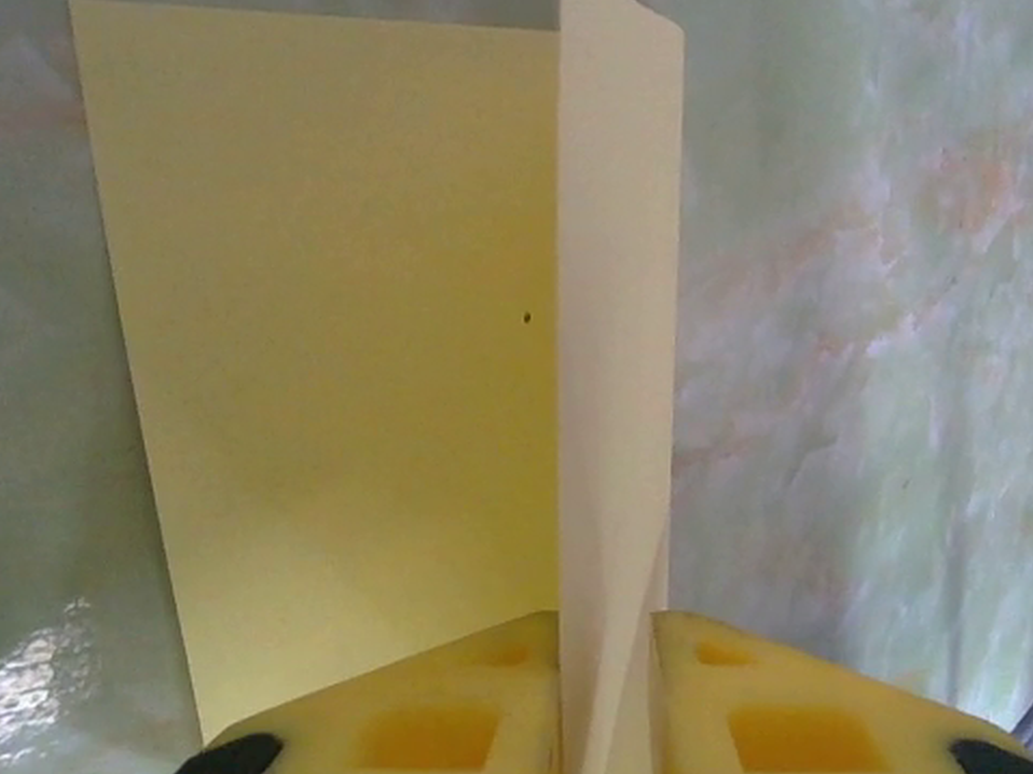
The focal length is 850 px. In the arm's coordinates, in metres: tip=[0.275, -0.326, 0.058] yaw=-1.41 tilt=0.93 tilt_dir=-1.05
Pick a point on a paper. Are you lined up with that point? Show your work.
Paper: at (393, 238)
Going straight down, the gripper lands at: (378, 498)
Gap right in the image ≈ 0.004 m
Gap up in the image ≈ 0.037 m
Image right, in the arm's axes = (cos(yaw), sin(yaw)) = (cos(-1.41), sin(-1.41)) = (0.160, -0.987)
Image up, in the arm's axes = (-sin(yaw), cos(yaw)) = (0.987, 0.160)
Move = gap right × image right + gap up × image up = 0.004 × (0.160, -0.987) + 0.037 × (0.987, 0.160) = (0.037, 0.002) m
Target = tip + move = (0.275, -0.326) + (0.037, 0.002) = (0.312, -0.324) m
Length of the move = √(0.037² + 0.002²) = 0.037 m
Lined up (within 0.02 m)? 0.037 ≥ 0.02, so no
